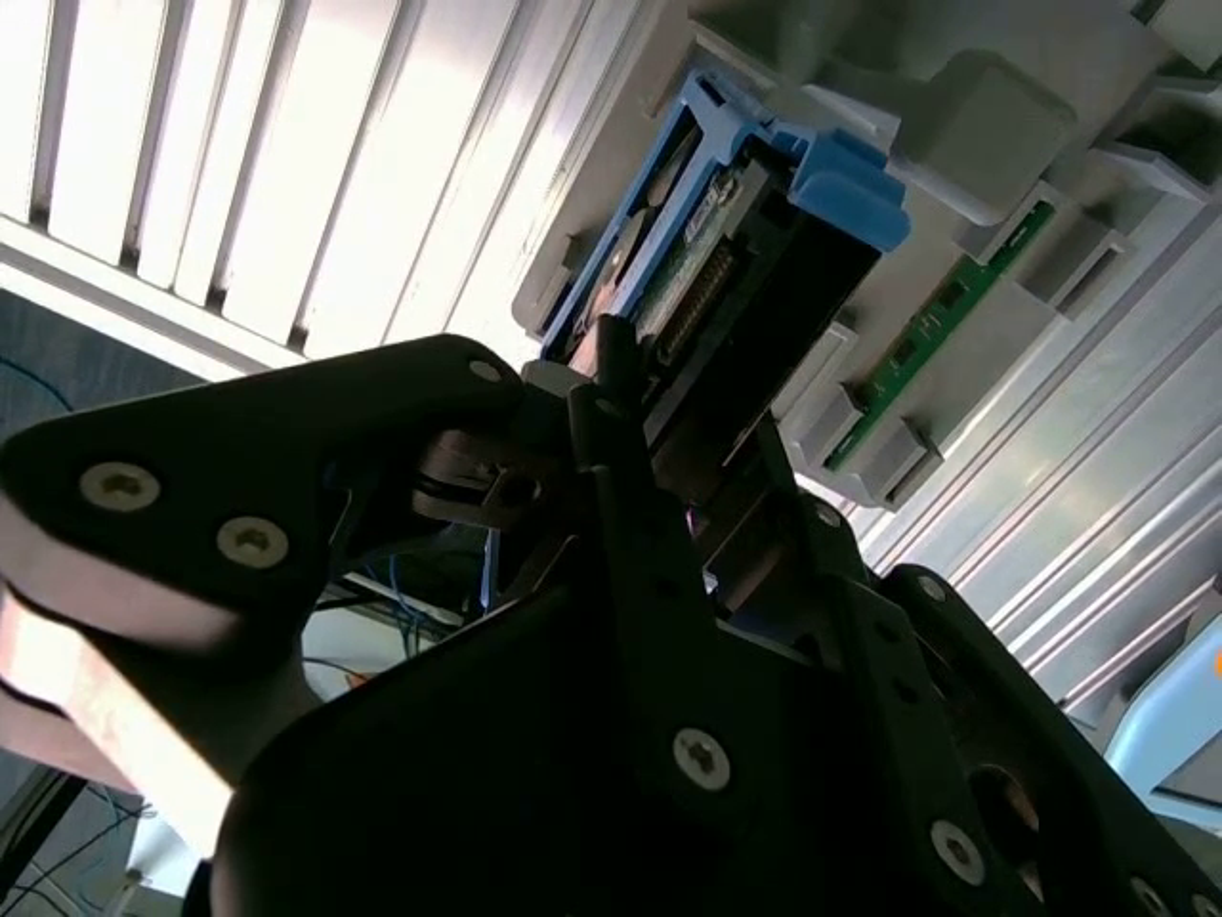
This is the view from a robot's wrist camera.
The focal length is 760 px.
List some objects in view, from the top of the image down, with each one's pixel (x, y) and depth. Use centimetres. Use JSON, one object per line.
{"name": "light blue plastic object", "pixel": [842, 180], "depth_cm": 11.3}
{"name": "green RAM stick", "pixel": [969, 281], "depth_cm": 30.1}
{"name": "light blue plastic object", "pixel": [1177, 713], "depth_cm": 39.3}

